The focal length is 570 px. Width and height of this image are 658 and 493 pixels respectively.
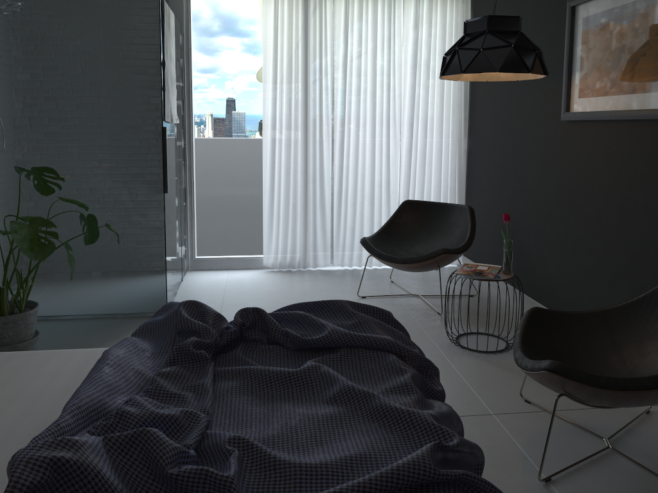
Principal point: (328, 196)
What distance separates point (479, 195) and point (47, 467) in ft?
14.1

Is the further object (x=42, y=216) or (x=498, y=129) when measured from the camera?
(x=498, y=129)

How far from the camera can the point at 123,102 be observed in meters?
3.64

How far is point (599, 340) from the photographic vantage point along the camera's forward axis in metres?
2.51

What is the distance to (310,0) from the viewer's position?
15.9ft

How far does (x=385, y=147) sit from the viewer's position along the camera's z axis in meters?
5.06

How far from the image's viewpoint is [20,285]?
10.3ft

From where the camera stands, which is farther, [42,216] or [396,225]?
[396,225]

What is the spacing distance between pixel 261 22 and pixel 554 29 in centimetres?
243

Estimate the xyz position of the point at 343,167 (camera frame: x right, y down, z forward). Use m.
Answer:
(0.13, -0.25, 5.03)

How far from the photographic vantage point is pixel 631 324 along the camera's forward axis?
2.50 metres

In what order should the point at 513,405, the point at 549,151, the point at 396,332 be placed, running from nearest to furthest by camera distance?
the point at 396,332 < the point at 513,405 < the point at 549,151

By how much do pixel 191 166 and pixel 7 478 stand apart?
3698mm

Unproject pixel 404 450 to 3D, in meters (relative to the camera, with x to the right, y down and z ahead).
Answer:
(0.18, 0.60, 1.33)

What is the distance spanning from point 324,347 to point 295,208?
3.16 meters

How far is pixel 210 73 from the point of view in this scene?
16.1ft

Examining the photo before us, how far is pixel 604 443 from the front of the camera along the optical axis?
2.34 metres

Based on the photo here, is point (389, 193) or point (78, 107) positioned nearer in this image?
point (78, 107)

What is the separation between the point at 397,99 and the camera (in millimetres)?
5025

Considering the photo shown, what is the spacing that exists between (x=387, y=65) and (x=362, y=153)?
2.61 feet

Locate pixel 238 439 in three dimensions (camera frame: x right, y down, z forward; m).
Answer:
(-0.21, 0.58, 1.34)

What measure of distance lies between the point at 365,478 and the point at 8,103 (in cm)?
339

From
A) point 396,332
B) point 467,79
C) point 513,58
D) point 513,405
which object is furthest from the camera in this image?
point 467,79
